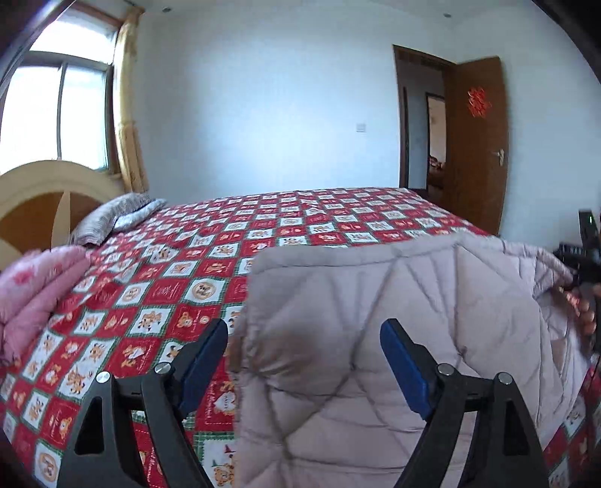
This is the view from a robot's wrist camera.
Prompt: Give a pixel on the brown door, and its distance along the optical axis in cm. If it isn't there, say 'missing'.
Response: (x=477, y=143), 164 centimetres

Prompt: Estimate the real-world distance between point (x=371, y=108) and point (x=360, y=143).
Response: 40 centimetres.

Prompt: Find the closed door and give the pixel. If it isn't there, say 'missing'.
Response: missing

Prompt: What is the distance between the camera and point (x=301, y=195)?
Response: 121 centimetres.

